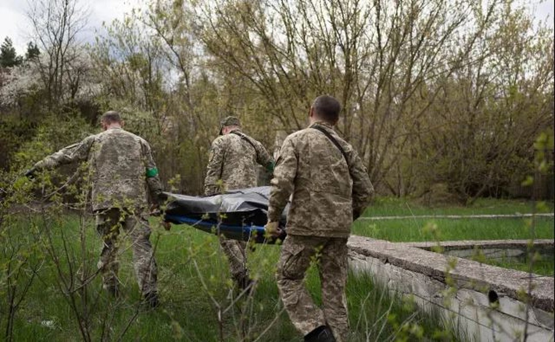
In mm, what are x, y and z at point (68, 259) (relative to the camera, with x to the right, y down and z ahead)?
(-1202, 509, 3240)

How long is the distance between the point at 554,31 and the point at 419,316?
3.04 metres

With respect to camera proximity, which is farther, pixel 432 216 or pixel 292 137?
pixel 432 216

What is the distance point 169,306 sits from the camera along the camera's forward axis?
17.8 feet

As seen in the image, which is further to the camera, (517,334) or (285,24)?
(285,24)

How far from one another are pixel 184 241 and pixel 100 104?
15.8 meters

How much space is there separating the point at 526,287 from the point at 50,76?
65.4ft

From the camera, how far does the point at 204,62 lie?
17312 millimetres

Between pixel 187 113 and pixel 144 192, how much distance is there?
18.8 m

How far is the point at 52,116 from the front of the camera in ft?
58.9

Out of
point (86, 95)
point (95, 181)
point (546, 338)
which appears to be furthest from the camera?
point (86, 95)

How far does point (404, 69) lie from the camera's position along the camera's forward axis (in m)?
14.9

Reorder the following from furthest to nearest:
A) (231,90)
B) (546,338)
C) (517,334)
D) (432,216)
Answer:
(231,90)
(432,216)
(546,338)
(517,334)

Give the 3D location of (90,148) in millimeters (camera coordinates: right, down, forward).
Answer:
(-1908, -229, 5730)

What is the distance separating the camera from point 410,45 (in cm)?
1430

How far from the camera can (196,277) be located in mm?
6312

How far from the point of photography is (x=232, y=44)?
14664 millimetres

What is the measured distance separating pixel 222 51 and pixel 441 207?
28.2ft

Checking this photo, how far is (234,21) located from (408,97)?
5.04 meters

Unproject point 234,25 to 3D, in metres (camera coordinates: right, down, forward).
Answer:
(-1.09, -3.73, 14.34)

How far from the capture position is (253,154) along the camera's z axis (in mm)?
6586

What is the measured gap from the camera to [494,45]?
16.0 meters

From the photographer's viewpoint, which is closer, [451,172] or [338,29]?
[338,29]
